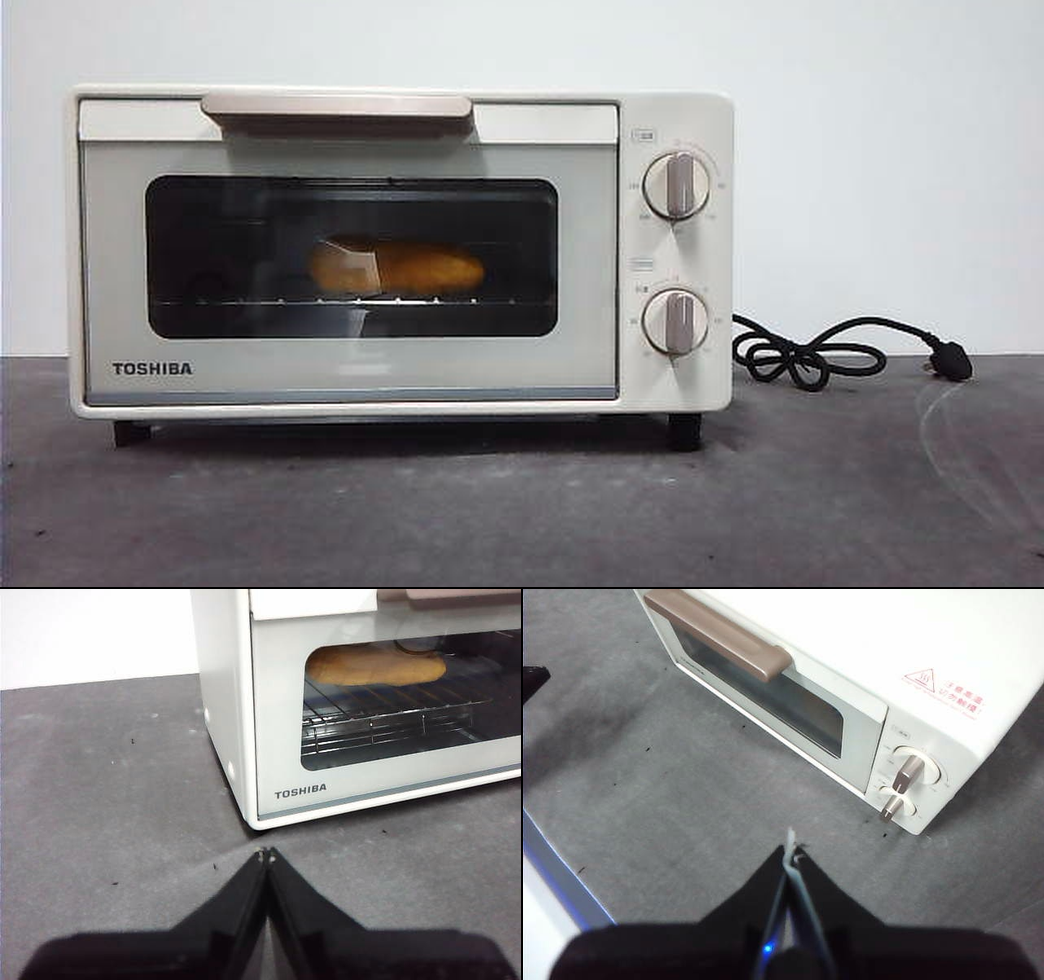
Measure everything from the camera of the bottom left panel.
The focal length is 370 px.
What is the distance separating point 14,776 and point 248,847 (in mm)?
279

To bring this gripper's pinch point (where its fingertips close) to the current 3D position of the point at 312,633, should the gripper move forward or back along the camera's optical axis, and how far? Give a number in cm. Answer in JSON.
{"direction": "forward", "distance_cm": 8.6}

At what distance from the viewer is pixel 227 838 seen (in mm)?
309

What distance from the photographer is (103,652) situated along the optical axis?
0.651 metres

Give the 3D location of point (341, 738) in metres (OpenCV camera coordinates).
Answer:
(0.080, -0.050, 0.394)

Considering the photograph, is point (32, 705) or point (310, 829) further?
point (32, 705)

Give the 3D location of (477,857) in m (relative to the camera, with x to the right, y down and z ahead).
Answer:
(0.163, 0.056, 0.287)

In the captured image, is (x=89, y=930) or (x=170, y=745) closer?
(x=89, y=930)

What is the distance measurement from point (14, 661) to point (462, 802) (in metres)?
0.707

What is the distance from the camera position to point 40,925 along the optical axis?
0.241 meters

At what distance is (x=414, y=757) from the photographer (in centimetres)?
28.8

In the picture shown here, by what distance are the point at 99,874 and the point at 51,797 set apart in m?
0.130

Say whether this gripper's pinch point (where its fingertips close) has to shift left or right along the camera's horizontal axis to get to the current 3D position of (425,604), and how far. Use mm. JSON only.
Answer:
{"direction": "right", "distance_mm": 83}

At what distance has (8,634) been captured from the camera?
0.604 meters

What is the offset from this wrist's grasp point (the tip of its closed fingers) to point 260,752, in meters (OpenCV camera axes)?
(-0.005, -0.051, 0.119)

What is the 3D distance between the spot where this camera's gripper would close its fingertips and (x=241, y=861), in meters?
0.168

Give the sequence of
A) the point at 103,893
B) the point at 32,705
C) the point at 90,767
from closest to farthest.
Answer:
the point at 103,893 < the point at 90,767 < the point at 32,705

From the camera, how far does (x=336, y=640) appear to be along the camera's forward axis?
217mm

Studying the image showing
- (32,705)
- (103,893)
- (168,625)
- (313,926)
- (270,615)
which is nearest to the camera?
(313,926)

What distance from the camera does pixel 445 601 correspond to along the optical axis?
0.196 meters

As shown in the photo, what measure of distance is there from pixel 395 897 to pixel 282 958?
0.609 feet

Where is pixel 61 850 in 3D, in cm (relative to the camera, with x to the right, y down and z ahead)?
(-16.5, 5.2, 30.0)

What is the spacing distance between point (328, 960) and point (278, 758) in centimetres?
20.3

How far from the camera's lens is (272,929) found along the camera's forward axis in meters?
0.117

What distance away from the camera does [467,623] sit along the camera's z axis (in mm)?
234

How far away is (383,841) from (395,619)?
0.167m

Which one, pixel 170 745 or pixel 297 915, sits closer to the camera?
pixel 297 915
